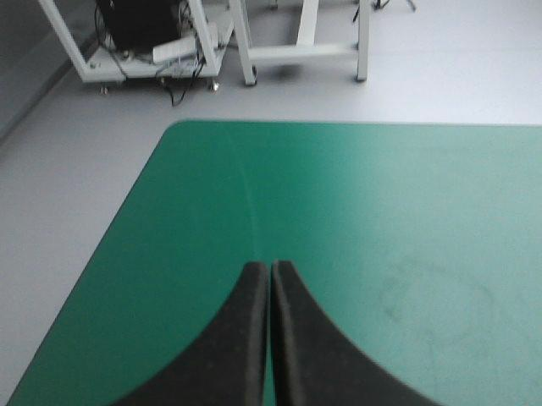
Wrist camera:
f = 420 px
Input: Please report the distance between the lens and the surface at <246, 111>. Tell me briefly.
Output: Estimated at 1.90m.
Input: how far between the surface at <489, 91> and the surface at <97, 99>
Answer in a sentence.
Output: The distance is about 1.84m.
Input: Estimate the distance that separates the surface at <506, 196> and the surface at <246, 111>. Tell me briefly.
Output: Just about 1.52m.
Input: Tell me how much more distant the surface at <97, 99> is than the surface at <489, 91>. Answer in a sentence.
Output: I'd say 0.38m.
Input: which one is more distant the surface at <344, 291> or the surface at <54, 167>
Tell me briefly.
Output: The surface at <54, 167>.
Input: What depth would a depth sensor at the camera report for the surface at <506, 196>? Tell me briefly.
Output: 0.46m or so.
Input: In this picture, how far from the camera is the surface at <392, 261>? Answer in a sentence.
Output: The depth is 0.41m.
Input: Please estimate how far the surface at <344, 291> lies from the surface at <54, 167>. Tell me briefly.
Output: Best guess: 1.74m.
